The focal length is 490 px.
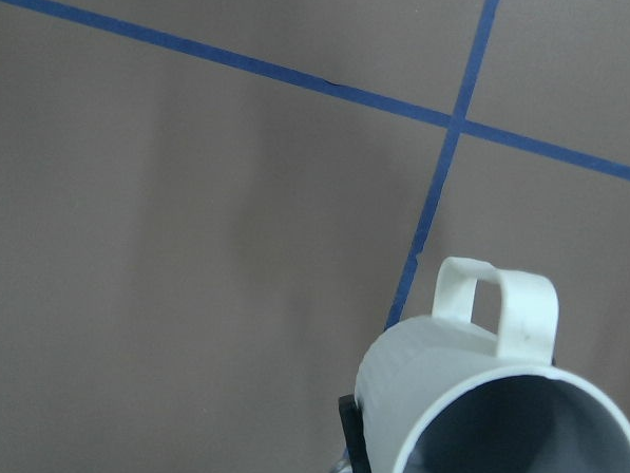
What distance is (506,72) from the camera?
357 millimetres

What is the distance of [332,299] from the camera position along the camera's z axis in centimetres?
38.4

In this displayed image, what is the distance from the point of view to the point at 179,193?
1.230 ft

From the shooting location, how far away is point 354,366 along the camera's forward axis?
0.39m

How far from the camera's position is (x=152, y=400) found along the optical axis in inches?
15.72

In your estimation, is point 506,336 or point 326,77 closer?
point 506,336

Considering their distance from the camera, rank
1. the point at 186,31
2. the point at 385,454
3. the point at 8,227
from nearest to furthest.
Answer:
the point at 385,454 → the point at 186,31 → the point at 8,227

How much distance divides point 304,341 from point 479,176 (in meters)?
0.19

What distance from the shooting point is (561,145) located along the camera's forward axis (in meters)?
0.36

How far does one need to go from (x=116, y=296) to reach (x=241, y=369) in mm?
113

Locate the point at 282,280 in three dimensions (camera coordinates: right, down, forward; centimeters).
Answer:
(-2.5, 3.4, 38.3)

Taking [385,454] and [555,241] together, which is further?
[555,241]

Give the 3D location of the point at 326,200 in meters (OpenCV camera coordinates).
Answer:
(0.009, -0.028, 0.373)

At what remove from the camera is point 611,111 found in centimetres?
35.9

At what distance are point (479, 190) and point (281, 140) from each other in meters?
0.15

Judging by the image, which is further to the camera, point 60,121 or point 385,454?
point 60,121

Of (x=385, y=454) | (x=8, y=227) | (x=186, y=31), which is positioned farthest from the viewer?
(x=8, y=227)

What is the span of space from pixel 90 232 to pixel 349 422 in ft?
0.90

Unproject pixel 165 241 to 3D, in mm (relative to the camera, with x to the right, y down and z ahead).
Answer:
(-115, 4, 380)

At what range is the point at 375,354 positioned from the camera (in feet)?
0.66

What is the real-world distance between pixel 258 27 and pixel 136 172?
0.460 ft

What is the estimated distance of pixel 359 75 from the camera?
0.36 meters

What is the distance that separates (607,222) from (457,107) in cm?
14.6
